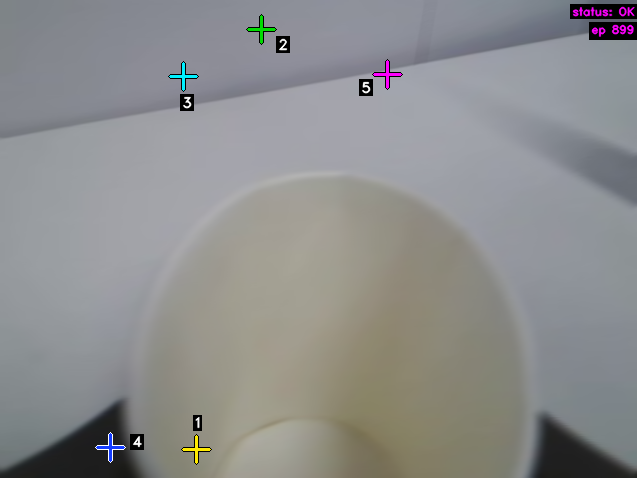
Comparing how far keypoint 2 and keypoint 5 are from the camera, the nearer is keypoint 2.
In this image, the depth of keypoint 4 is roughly 7.1 cm.
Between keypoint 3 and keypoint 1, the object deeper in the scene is keypoint 3.
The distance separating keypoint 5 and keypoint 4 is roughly 39.2 cm.
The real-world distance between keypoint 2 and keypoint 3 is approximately 6.7 cm.
